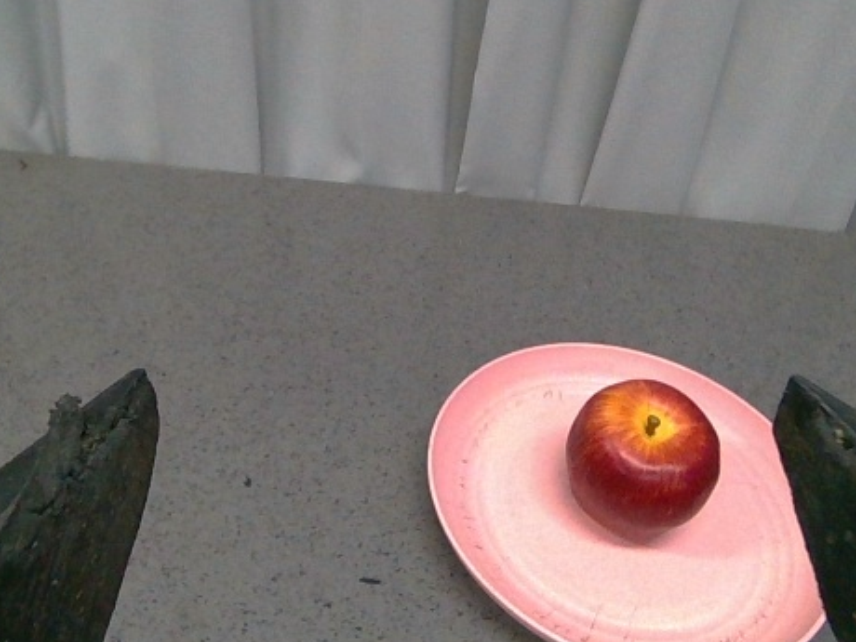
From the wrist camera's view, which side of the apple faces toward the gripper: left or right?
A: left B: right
A
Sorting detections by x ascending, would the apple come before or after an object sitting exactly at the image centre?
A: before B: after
B
